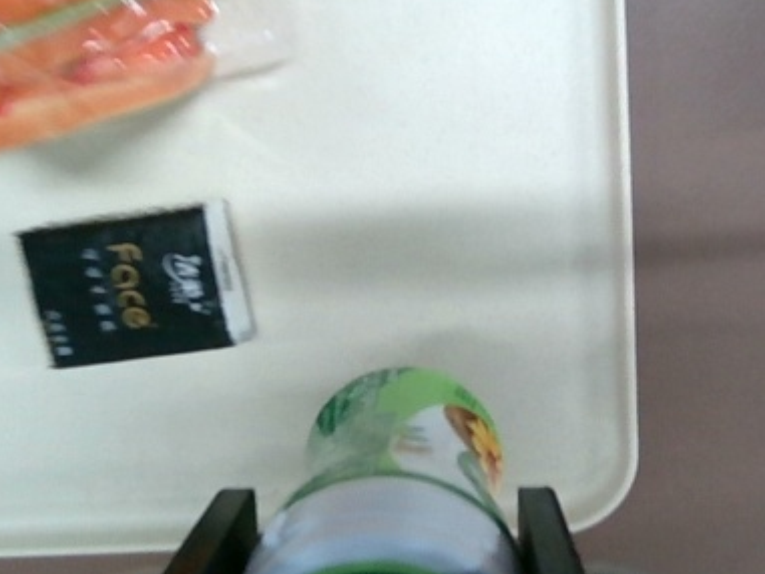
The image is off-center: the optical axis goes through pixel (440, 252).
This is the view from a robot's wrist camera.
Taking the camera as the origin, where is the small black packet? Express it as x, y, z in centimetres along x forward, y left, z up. (28.1, 11.1, -1.2)
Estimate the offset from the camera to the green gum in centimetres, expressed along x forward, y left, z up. (11.9, 0.9, -4.7)
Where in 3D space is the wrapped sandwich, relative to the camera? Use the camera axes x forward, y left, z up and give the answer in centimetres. (22.9, 11.6, 6.5)
